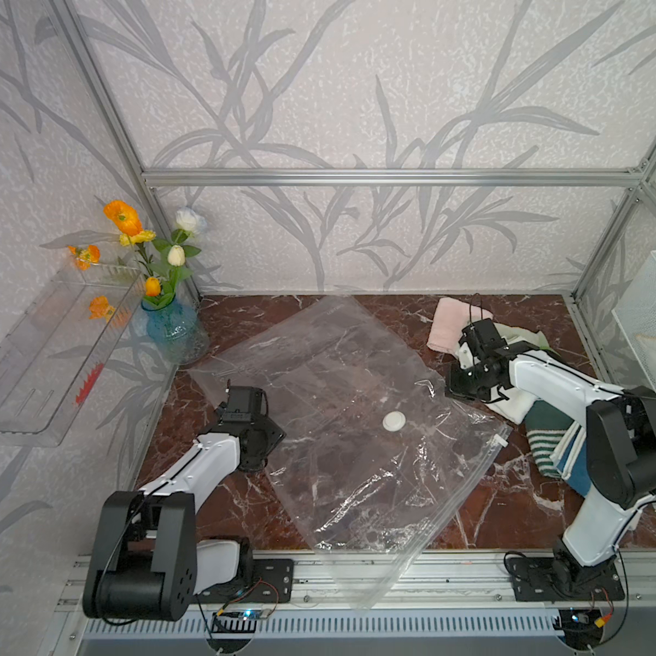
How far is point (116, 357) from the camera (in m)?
0.91
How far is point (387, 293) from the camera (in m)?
1.26
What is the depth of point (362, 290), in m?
1.27
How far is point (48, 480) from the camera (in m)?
0.72
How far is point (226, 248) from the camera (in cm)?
114.4
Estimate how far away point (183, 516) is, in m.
0.43
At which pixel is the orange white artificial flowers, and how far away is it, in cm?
(165, 258), 91.1 cm
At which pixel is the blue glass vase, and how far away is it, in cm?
(174, 329), 98.6 cm
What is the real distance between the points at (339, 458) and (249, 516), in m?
0.22
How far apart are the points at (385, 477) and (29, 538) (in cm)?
63.5
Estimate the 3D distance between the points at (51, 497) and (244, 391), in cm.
39.3
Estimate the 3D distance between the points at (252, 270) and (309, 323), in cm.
24.3
